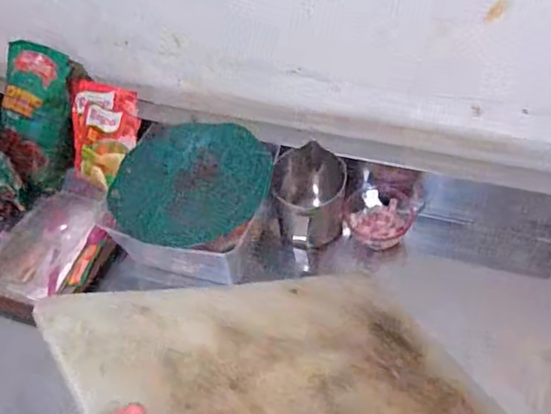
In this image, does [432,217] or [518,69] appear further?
[432,217]

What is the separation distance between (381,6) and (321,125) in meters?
0.17

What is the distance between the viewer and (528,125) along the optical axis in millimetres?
723

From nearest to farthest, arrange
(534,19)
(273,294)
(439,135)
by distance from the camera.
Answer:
1. (273,294)
2. (534,19)
3. (439,135)

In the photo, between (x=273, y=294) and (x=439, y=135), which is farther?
(x=439, y=135)

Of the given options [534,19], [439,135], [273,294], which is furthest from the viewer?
[439,135]

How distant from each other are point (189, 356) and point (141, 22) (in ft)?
1.68

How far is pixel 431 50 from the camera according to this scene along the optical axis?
2.362 ft

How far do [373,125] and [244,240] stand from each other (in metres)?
0.23

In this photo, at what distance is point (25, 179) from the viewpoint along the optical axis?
0.82 metres

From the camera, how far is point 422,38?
71.4cm

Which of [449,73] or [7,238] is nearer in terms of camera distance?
[449,73]

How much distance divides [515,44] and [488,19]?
4.8 cm

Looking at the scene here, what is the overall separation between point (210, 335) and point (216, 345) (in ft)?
0.03

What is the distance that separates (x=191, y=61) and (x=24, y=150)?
274 mm

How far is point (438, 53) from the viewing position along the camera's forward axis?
72.1 cm

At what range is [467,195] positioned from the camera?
0.77 m

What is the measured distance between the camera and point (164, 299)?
18.45 inches

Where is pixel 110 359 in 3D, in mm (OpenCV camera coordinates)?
(-111, 102, 377)

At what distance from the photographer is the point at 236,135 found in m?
0.77

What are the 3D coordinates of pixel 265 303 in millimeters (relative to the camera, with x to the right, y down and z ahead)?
(-10, 96, 555)

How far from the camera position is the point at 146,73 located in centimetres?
81.1

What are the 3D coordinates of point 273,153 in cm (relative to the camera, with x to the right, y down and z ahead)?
(-0.3, -7.1, 74.0)
